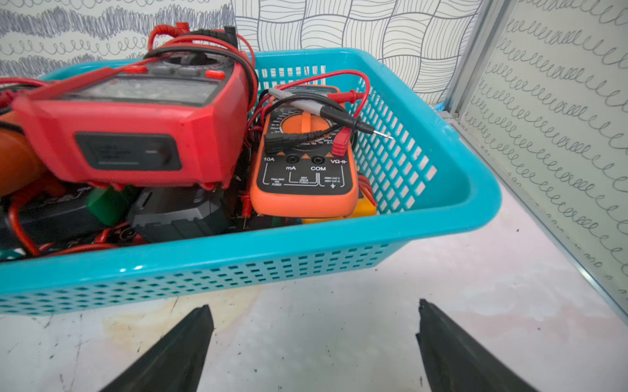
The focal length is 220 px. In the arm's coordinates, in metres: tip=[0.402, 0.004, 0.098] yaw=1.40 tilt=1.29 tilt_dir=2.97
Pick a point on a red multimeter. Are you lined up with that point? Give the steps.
Red multimeter: at (147, 123)
Going straight down, the gripper lands at: (311, 366)
Gap right in the image ≈ -0.070 m
Gap up in the image ≈ 0.051 m
Image right, in the arm's axes = (cos(yaw), sin(yaw)) = (cos(1.40), sin(1.40)) = (0.170, 0.985)
Image up, in the arm's axes = (-sin(yaw), cos(yaw)) = (-0.985, 0.170)
Move = gap right × image right + gap up × image up = -0.070 × (0.170, 0.985) + 0.051 × (-0.985, 0.170) = (-0.062, -0.060) m
New position = tip + move = (0.402, 0.004) + (-0.062, -0.060) = (0.340, -0.056) m
Length of the move = √((-0.062)² + (-0.060)²) = 0.086 m
Lined up (within 0.02 m)? 0.086 ≥ 0.02, so no
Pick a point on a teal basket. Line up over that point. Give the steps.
Teal basket: at (435, 187)
Going straight down, the gripper lands at: (311, 366)
Gap right in the image ≈ 0.081 m
Gap up in the image ≈ 0.073 m
Image right, in the arm's axes = (cos(yaw), sin(yaw)) = (cos(1.40), sin(1.40)) = (0.170, 0.985)
Image up, in the arm's axes = (-sin(yaw), cos(yaw)) = (-0.985, 0.170)
Move = gap right × image right + gap up × image up = 0.081 × (0.170, 0.985) + 0.073 × (-0.985, 0.170) = (-0.058, 0.092) m
New position = tip + move = (0.402, 0.004) + (-0.058, 0.092) = (0.344, 0.096) m
Length of the move = √((-0.058)² + 0.092²) = 0.109 m
Lined up before moving (within 0.02 m)? 0.109 ≥ 0.02, so no
